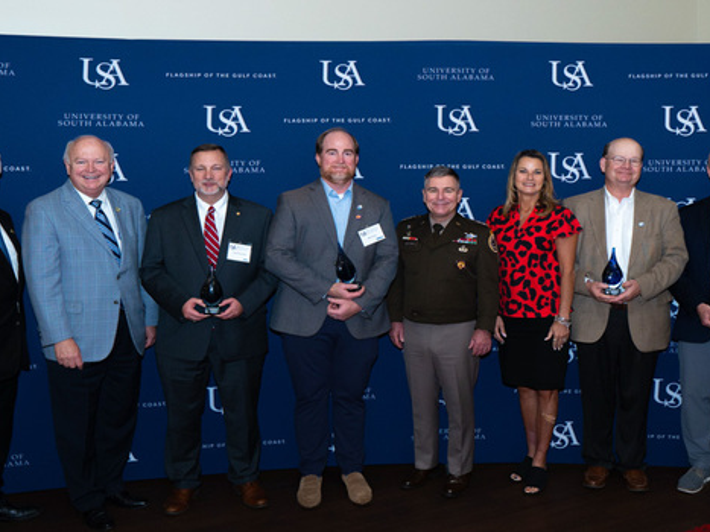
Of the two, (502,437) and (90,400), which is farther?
(502,437)

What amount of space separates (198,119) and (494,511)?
9.01 feet

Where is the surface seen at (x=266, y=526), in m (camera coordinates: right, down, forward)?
(-0.42, 1.26, 3.19)

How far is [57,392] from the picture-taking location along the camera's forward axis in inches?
130

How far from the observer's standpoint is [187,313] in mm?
3192

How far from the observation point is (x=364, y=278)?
337 centimetres

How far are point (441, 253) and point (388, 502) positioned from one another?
135cm

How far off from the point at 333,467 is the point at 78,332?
1.71m

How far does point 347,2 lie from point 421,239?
88.0 inches

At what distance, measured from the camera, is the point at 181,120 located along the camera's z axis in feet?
12.9

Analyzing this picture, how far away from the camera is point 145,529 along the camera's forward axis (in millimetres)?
3225

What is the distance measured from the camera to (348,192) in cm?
343

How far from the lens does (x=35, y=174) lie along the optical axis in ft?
12.5

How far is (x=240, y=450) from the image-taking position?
343 cm

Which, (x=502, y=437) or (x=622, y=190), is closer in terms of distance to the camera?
(x=622, y=190)

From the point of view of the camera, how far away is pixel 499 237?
3382mm

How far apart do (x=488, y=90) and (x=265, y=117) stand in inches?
53.6

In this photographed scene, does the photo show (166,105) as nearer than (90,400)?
No

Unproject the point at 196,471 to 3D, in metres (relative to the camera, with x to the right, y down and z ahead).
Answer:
(-0.81, 1.07, 3.47)

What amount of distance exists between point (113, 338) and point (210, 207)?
2.56ft

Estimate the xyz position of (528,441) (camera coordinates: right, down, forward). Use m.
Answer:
(0.96, 0.97, 3.50)
